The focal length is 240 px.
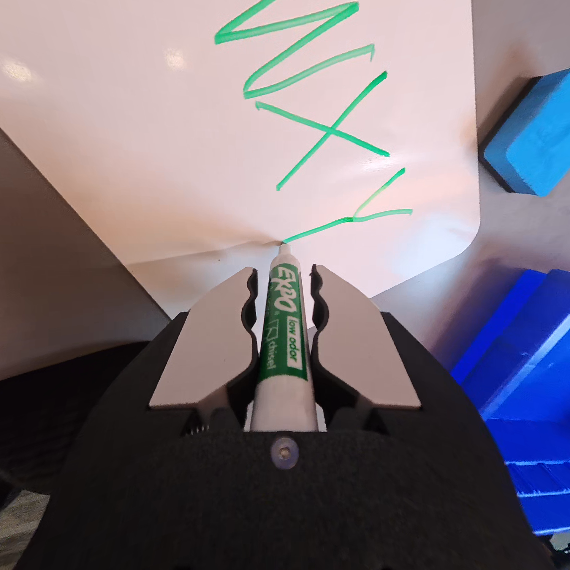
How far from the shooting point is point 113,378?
0.541ft

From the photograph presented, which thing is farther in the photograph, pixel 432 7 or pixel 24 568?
pixel 432 7

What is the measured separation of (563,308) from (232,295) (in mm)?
225

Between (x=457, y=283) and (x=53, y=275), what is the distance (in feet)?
0.953

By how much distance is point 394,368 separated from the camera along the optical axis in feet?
0.235

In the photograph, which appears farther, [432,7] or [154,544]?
[432,7]

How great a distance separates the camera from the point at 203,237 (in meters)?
0.149

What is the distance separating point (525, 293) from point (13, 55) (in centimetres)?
34.5

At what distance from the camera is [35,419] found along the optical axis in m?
0.165

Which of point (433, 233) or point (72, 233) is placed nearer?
point (72, 233)

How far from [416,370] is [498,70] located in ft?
0.592

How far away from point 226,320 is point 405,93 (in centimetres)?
15.5

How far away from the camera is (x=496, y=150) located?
0.467 ft

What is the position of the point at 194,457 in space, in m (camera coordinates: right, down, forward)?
(-0.018, 0.035, 0.049)

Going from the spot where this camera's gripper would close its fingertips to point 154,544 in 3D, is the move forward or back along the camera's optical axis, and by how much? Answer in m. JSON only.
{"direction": "back", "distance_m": 0.106}

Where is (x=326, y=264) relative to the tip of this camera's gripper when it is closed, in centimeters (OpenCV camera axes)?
(3.0, -0.6, 2.7)

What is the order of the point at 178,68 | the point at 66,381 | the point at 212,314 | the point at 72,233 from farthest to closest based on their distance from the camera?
the point at 66,381 > the point at 72,233 > the point at 178,68 > the point at 212,314

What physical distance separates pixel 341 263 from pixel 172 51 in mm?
145

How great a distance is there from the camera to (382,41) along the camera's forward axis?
12.1cm

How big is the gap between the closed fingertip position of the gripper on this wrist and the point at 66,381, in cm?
16.8

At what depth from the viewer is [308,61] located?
0.119 metres

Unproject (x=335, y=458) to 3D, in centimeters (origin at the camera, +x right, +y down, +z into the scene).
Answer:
(1.0, 3.5, 4.9)

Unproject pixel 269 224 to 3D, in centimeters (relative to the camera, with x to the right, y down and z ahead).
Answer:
(-1.0, -3.8, 15.2)

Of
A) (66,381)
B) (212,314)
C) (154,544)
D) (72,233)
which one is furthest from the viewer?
(66,381)

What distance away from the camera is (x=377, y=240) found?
0.169m

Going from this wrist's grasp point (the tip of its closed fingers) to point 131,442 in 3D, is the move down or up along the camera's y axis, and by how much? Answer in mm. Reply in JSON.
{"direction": "down", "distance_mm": 44}

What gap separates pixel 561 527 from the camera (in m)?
0.215
